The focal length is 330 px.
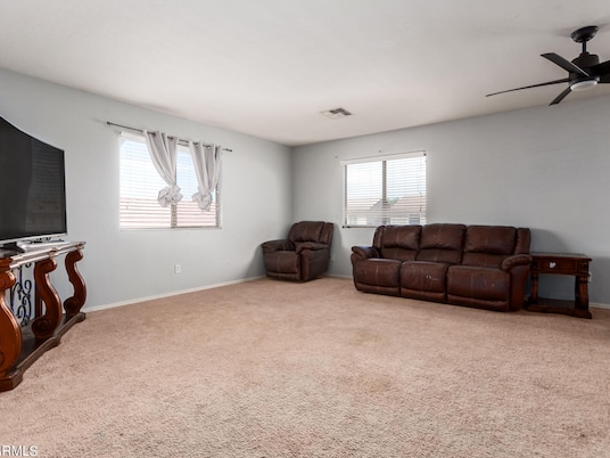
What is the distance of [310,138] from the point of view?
590 centimetres

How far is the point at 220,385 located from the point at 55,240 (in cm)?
241

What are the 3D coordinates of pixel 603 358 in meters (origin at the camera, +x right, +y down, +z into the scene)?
(2.18, 0.94, 2.29)

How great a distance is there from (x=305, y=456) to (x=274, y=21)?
8.76 feet

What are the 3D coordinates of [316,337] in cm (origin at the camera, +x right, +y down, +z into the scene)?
(11, 93, 282)

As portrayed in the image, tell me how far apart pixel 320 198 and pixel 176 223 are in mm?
2592

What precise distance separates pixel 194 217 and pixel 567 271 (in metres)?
4.76

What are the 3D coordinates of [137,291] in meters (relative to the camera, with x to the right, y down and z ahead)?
(-2.08, 0.77, 4.25)

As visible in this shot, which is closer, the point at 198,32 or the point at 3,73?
the point at 198,32

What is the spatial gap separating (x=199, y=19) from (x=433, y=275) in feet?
11.3

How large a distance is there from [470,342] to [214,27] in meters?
3.18

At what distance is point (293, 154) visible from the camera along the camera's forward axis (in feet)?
21.6

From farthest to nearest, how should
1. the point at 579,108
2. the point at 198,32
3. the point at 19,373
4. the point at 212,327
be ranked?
the point at 579,108
the point at 212,327
the point at 198,32
the point at 19,373

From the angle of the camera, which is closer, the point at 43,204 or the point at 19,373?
the point at 19,373

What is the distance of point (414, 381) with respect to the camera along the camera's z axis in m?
2.02

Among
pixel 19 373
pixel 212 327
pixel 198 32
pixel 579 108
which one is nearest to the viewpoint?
pixel 19 373

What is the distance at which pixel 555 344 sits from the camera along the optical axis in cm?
259

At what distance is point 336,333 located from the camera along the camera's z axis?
9.62 feet

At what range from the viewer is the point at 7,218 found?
7.90 ft

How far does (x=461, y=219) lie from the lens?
470 centimetres

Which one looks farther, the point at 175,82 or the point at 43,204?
the point at 175,82

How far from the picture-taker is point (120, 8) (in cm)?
230

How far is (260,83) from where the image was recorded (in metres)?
3.54
